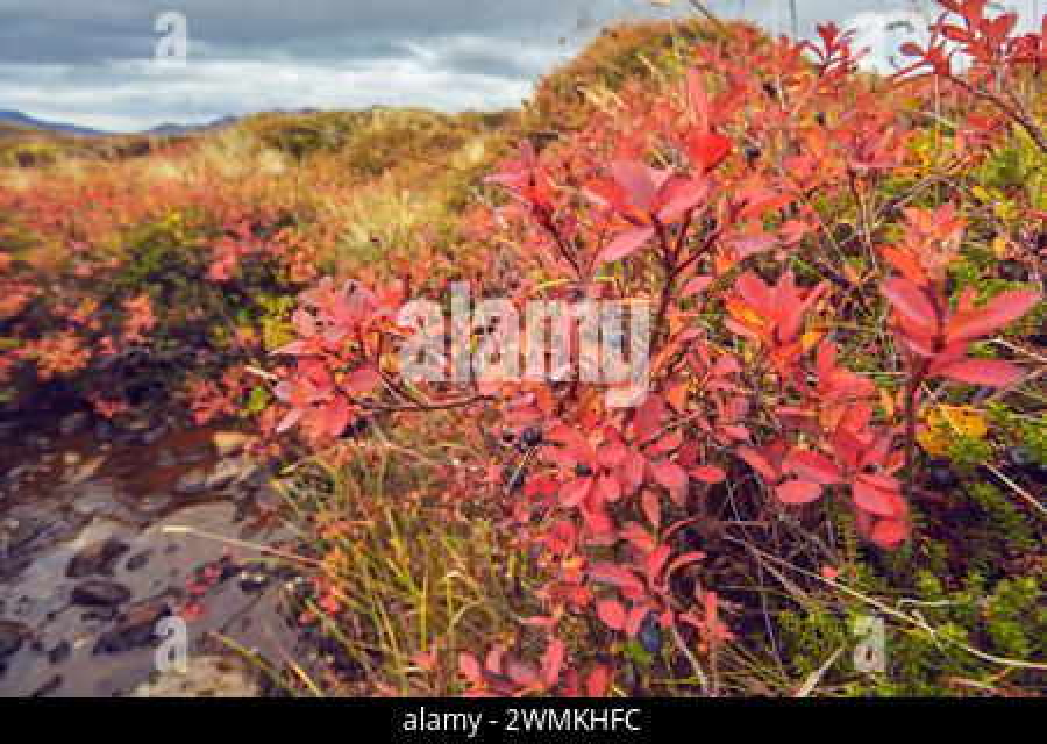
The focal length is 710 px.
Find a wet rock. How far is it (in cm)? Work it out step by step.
Position in the image: (205, 680)
Opposite edges: (136, 689), (259, 675)
Span in pixels = sqrt((259 - 136)^2 + (689 - 675)^2) = 124 px
Actual span ≈ 14.0 cm
Depth = focal length * actual span / span in pixels = 710 * 14.0 / 124 = 80.2 cm
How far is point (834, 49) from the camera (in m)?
0.475
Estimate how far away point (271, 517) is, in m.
1.070
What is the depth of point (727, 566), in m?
0.482
